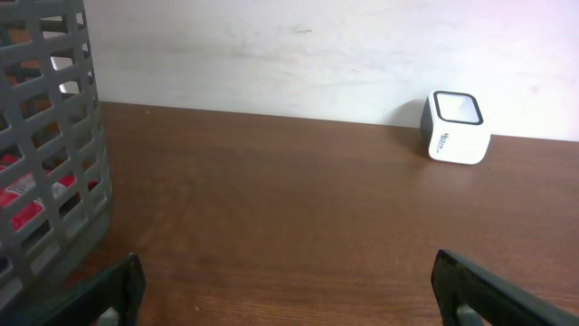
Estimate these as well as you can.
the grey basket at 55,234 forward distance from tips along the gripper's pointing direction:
106 mm
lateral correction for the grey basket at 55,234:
left
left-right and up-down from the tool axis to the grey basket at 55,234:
left by 181 mm and down by 75 mm
